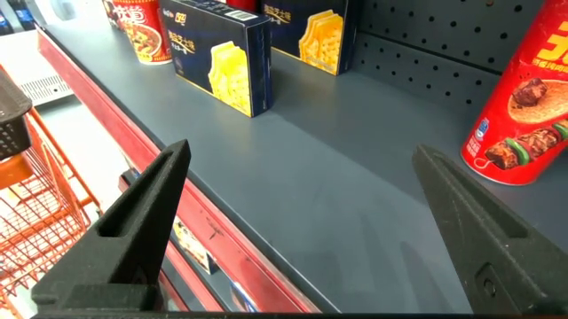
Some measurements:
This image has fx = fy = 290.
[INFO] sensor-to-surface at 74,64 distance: 38.8 centimetres.
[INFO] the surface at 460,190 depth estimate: 9.3 centimetres.
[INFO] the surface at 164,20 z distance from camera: 32.4 centimetres.
